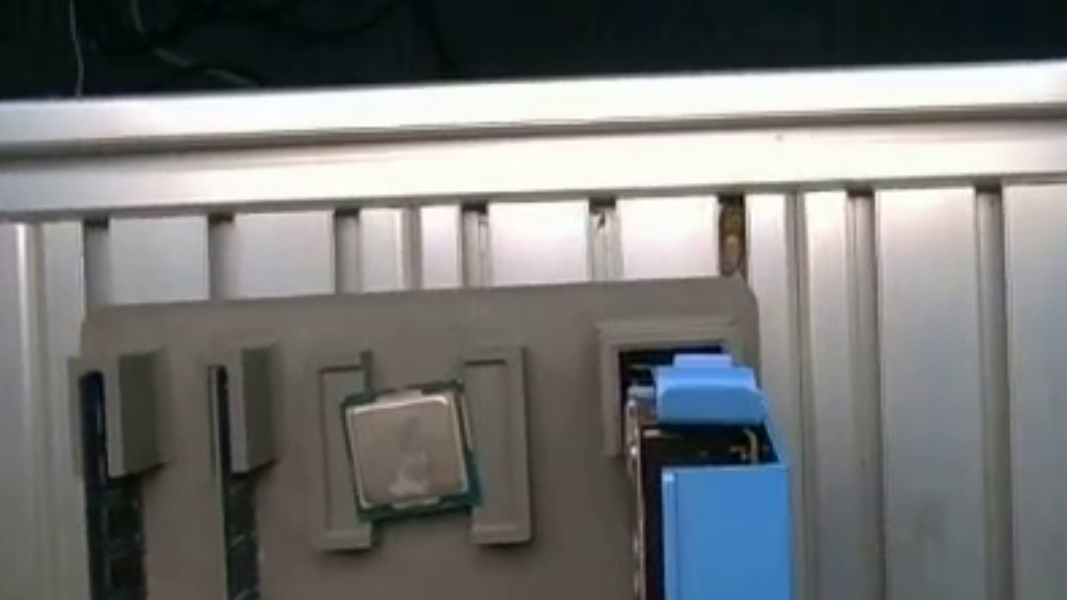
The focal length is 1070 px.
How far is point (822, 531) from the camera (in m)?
0.33
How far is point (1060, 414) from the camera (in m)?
0.33
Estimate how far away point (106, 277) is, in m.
0.33
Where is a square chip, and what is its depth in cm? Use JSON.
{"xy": [411, 463], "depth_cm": 31.2}
